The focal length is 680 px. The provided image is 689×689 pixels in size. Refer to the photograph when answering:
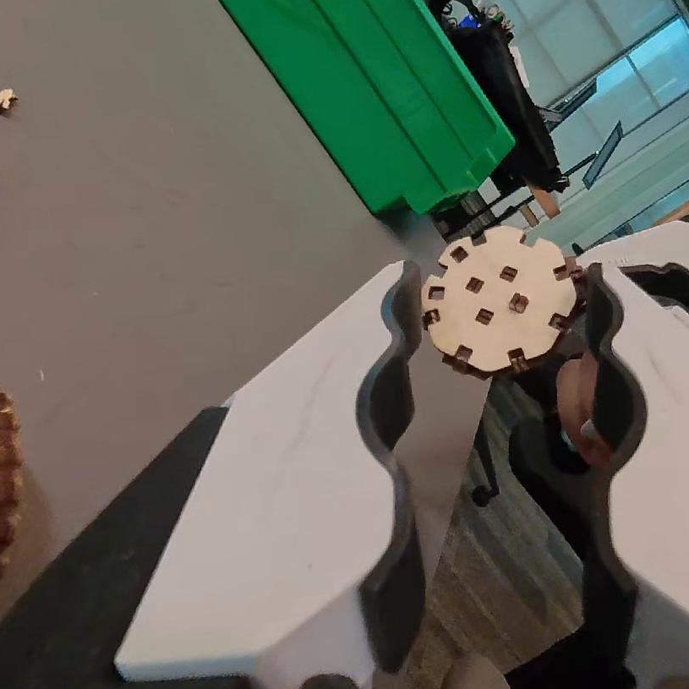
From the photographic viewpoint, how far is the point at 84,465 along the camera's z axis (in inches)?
6.39

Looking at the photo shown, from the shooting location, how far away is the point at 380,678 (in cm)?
18.4

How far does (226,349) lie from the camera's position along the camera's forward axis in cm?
23.0

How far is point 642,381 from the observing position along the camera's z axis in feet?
0.296

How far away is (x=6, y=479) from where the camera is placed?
0.105m

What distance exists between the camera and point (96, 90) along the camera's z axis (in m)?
0.262
